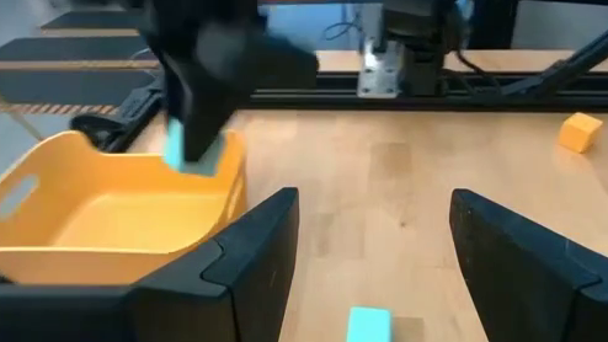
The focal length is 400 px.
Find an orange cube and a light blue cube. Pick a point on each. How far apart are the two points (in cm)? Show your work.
Orange cube: at (580, 127), depth ≈ 42.7 cm
Light blue cube: at (369, 336), depth ≈ 26.5 cm
Offset in the image plane ≈ 28.0 cm
Depth offset = 42.7 - 26.5 = 16.2 cm
Straight-line distance = √(offset in the image plane² + depth offset²) = √(28.0² + 16.2²) = 32.3 cm
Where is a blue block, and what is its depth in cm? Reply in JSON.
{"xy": [206, 167], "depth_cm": 28.0}
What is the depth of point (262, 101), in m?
0.540
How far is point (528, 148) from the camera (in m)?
0.449
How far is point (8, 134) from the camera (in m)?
2.159
